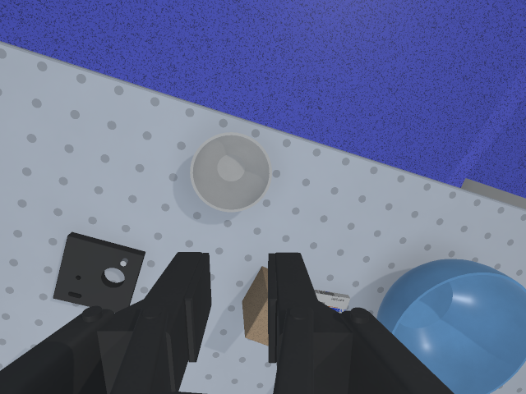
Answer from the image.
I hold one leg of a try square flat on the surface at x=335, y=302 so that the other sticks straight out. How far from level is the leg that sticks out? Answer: 90°
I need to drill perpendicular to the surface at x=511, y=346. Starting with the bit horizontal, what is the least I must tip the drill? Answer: 5°
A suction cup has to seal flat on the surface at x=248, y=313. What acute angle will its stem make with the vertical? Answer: 90°
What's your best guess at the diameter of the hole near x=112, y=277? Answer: 3 cm
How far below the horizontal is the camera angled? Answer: 72°
